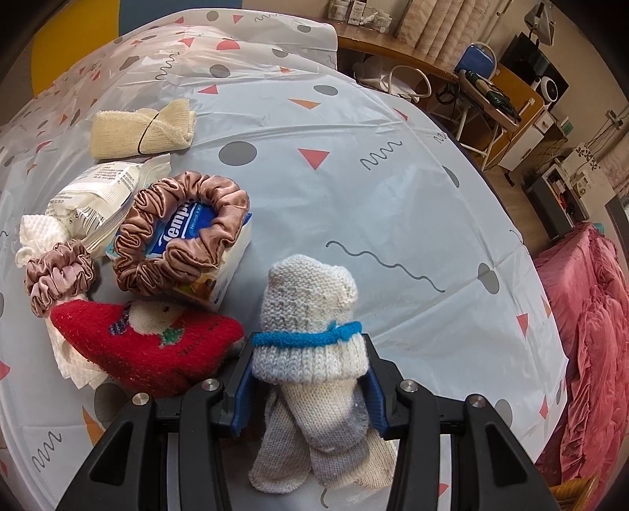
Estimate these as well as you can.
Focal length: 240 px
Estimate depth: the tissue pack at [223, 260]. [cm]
10.9
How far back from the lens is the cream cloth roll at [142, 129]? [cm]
14.2
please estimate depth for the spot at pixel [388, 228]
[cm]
16.9
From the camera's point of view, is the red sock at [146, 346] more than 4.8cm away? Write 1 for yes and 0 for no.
1
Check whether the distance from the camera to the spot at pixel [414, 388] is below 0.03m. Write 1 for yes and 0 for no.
0
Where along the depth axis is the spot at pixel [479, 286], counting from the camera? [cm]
16.6
